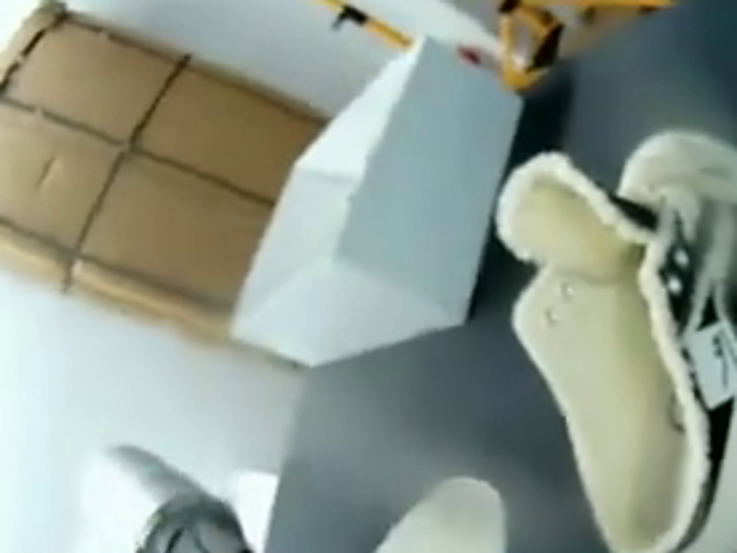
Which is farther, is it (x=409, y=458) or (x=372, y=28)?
(x=372, y=28)

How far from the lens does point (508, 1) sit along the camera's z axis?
1924mm

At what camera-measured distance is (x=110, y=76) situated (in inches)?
62.08

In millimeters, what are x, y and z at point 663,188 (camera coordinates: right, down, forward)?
(141, -50, 252)

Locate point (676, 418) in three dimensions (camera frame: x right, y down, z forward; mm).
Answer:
(158, 70, 255)

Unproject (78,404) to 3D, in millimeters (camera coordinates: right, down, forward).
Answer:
(-817, 289, 1393)

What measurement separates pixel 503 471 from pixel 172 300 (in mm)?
1264

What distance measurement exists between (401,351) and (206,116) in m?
1.334

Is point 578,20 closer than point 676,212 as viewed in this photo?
No

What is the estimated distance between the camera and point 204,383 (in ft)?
5.132

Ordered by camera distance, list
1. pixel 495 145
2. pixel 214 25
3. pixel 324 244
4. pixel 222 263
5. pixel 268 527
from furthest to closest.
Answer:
pixel 214 25 → pixel 222 263 → pixel 324 244 → pixel 268 527 → pixel 495 145

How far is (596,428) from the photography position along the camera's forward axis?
25.5cm

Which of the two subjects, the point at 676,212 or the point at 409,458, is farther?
the point at 409,458

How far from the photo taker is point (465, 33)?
224.3cm

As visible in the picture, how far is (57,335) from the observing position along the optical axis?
1.420 metres

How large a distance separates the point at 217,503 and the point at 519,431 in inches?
8.92

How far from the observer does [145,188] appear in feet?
5.009

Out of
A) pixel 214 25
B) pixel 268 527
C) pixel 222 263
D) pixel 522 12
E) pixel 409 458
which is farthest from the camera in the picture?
pixel 522 12

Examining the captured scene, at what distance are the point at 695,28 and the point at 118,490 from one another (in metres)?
0.618

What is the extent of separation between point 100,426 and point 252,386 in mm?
468

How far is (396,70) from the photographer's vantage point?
64.2 cm

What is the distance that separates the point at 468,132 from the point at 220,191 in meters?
1.176

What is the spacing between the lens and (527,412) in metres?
0.383
